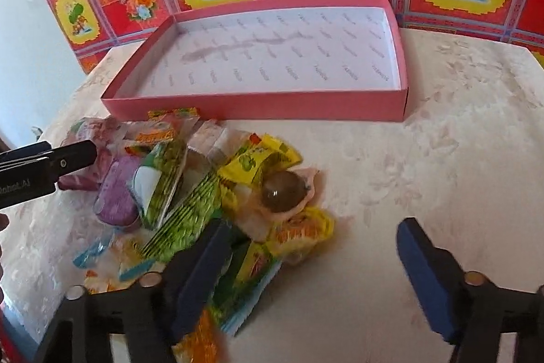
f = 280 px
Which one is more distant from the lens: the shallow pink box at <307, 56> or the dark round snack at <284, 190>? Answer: The shallow pink box, it's more distant.
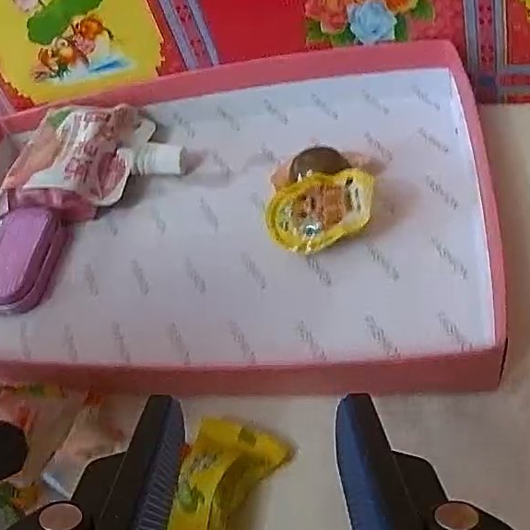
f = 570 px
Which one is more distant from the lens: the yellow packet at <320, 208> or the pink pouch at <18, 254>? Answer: The pink pouch, it's more distant.
